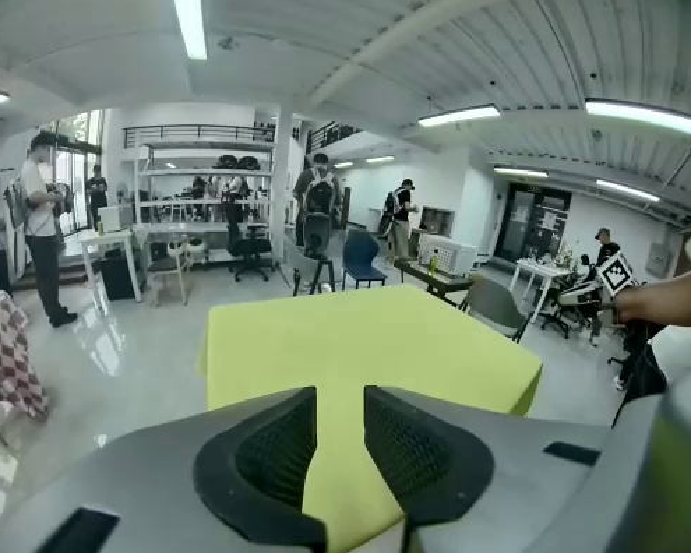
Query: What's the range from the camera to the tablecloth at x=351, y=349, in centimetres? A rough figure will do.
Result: About 53 centimetres.
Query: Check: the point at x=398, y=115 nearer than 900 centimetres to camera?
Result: Yes
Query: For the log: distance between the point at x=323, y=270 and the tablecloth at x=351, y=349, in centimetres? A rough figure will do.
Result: About 149 centimetres.
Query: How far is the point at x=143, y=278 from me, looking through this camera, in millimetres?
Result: I'd estimate 2287 millimetres.
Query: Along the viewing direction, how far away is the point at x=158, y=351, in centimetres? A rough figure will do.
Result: The depth is 140 centimetres.
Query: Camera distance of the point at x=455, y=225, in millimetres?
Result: The camera is 5157 millimetres from the point at x=455, y=225.
